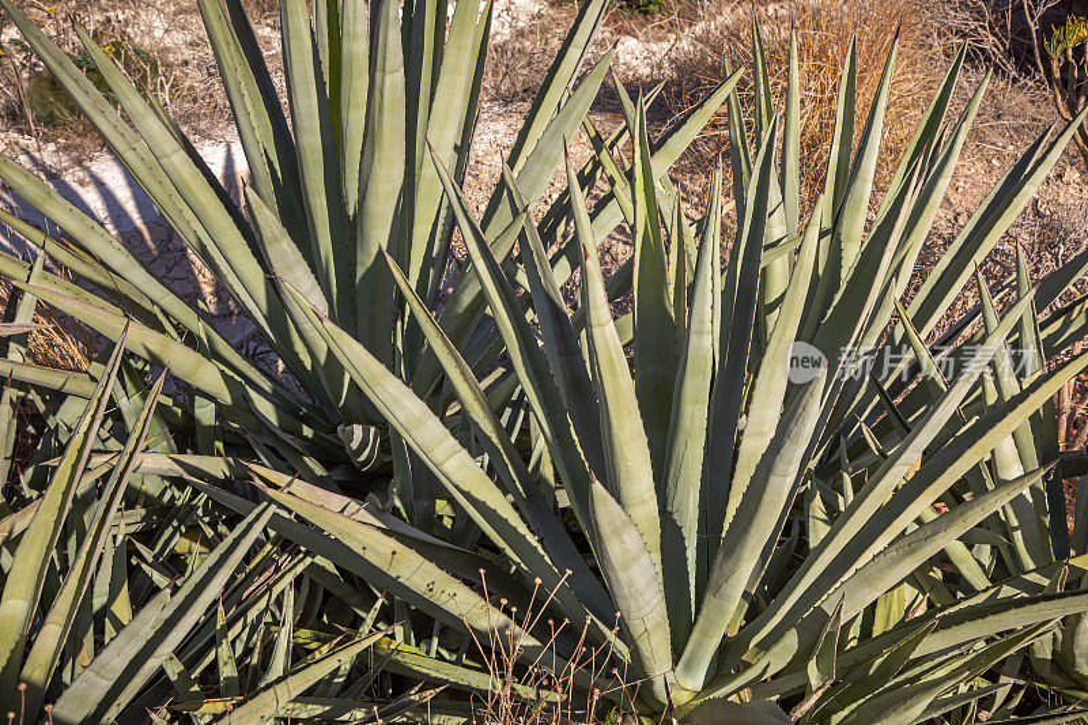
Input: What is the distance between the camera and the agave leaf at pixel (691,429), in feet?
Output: 7.2 ft
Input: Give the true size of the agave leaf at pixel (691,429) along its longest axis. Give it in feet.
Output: 3.0 ft
